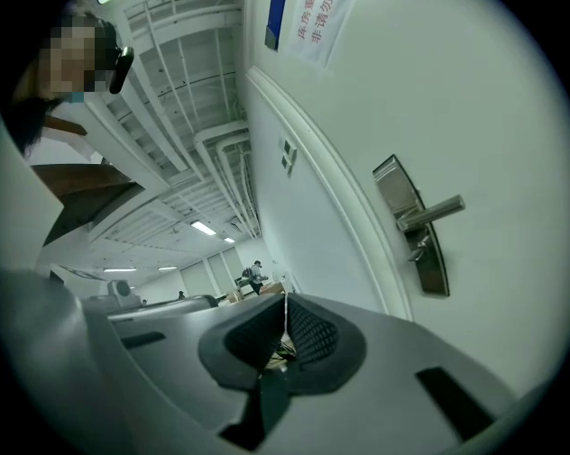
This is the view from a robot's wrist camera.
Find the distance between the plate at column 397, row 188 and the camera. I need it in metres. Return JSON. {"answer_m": 0.221}
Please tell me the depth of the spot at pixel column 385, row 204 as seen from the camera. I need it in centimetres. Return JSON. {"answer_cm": 26.9}
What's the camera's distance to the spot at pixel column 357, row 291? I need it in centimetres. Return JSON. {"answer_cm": 53.5}
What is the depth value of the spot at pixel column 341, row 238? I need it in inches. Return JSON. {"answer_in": 20.1}
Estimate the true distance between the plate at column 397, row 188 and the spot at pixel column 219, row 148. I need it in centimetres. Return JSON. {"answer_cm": 143.1}
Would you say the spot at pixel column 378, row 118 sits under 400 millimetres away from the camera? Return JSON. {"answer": true}
